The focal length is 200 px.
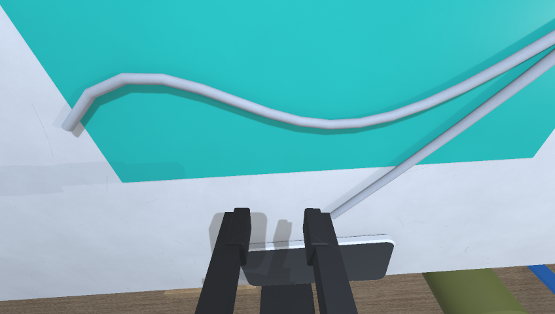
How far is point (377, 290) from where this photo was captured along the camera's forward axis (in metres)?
2.26

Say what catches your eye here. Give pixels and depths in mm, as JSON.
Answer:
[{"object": "phone", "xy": [294, 269], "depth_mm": 220}]

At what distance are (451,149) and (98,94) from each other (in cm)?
22.6

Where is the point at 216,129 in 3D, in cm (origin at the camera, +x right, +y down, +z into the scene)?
(-4.0, -1.8, 13.5)

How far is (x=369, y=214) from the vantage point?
0.18 m

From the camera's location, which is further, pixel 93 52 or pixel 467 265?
pixel 467 265

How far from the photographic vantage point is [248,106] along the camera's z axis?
120 mm

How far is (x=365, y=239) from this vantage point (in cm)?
19.3

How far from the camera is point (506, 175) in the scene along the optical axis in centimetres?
15.4

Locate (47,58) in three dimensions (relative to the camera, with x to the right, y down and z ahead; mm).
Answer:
(-126, -54, 112)

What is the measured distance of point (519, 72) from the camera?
112 millimetres

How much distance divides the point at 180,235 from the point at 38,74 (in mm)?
157

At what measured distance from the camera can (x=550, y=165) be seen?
148 mm

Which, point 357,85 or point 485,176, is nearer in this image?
point 357,85

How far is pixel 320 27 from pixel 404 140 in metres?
0.09

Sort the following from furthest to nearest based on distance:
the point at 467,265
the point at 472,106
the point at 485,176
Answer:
the point at 467,265 > the point at 485,176 > the point at 472,106

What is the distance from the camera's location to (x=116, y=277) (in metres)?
0.25

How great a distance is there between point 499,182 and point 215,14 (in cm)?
22.8
